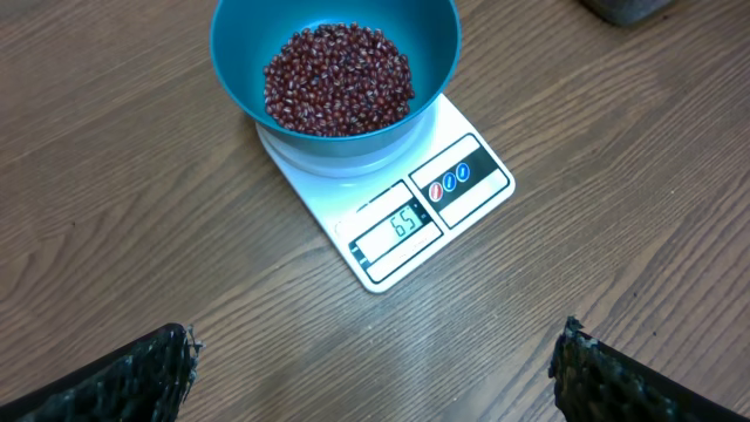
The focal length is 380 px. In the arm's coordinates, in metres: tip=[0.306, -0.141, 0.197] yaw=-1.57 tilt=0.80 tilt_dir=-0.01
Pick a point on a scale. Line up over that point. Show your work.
Scale: at (394, 199)
Where the gripper would land: (372, 347)
Gap right in the image: about 0.015 m
Gap up in the image: about 0.111 m
Image right, in the arm's axes = (cos(yaw), sin(yaw)) = (cos(-1.57), sin(-1.57)) = (0.001, -1.000)
Image up, in the arm's axes = (-sin(yaw), cos(yaw)) = (1.000, 0.001)
Move = gap right * image right + gap up * image up = 0.015 * (0.001, -1.000) + 0.111 * (1.000, 0.001) = (0.111, -0.015) m
Target = tip + move = (0.306, -0.141) + (0.111, -0.015) = (0.417, -0.156) m
Distance to move = sqrt(0.111^2 + (-0.015)^2) = 0.112 m
Lined up already (within 0.02 m)? 0.112 >= 0.02, so no
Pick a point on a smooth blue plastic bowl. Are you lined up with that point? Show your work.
Smooth blue plastic bowl: at (256, 24)
Where the gripper would land: (372, 347)
Gap right in the image: about -0.093 m
Gap up in the image: about 0.232 m
Image right, in the arm's axes = (cos(yaw), sin(yaw)) = (cos(-1.57), sin(-1.57)) = (0.001, -1.000)
Image up, in the arm's axes = (-sin(yaw), cos(yaw)) = (1.000, 0.001)
Move = gap right * image right + gap up * image up = -0.093 * (0.001, -1.000) + 0.232 * (1.000, 0.001) = (0.232, 0.093) m
Target = tip + move = (0.306, -0.141) + (0.232, 0.093) = (0.538, -0.048) m
Distance to move = sqrt(0.232^2 + 0.093^2) = 0.250 m
Lined up (within 0.02 m)? 0.250 >= 0.02, so no
